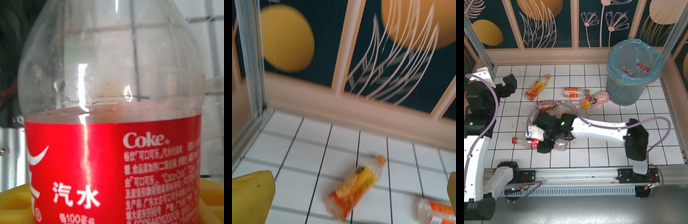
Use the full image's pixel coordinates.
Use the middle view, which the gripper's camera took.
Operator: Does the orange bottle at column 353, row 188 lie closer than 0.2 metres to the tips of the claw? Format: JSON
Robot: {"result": false}
